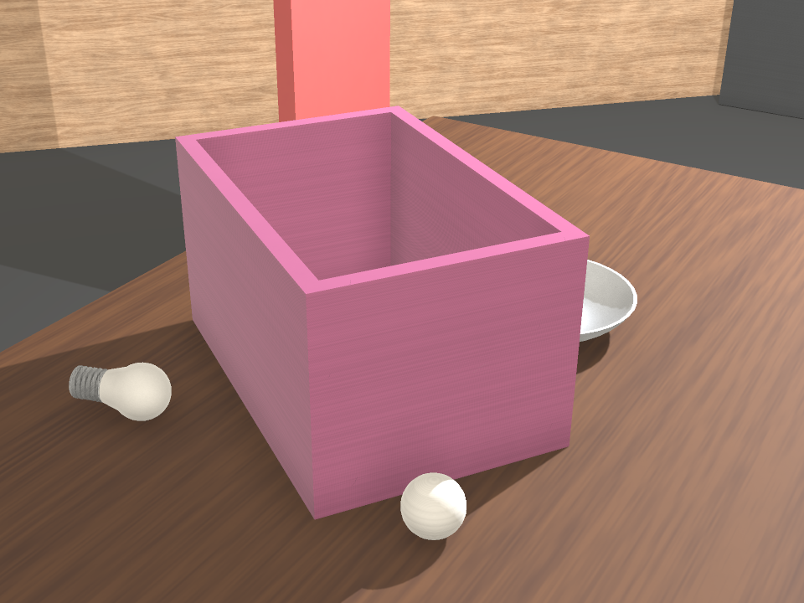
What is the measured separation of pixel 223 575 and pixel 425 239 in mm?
363

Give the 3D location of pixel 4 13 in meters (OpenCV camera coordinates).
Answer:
(-1.154, -0.835, 3.160)

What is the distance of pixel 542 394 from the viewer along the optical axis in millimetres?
765

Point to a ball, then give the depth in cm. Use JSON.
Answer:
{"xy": [433, 506], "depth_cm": 68.4}

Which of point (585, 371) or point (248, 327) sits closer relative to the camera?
point (248, 327)

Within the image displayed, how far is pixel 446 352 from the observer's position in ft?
2.332

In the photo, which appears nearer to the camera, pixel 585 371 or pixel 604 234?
pixel 585 371

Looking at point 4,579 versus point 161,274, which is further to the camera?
point 161,274

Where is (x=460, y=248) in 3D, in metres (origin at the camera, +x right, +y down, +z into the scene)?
(0.047, -0.043, 0.871)

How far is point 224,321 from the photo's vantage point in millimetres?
853

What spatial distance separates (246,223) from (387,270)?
11.9 centimetres

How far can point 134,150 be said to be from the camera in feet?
11.055

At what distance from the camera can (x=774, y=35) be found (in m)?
3.616

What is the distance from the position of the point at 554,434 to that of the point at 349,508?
0.530 feet

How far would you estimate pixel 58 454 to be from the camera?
0.787 metres

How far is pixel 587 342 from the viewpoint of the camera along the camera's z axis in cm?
93.5

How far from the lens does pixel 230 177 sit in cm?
90.5

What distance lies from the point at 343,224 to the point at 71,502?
35.6cm
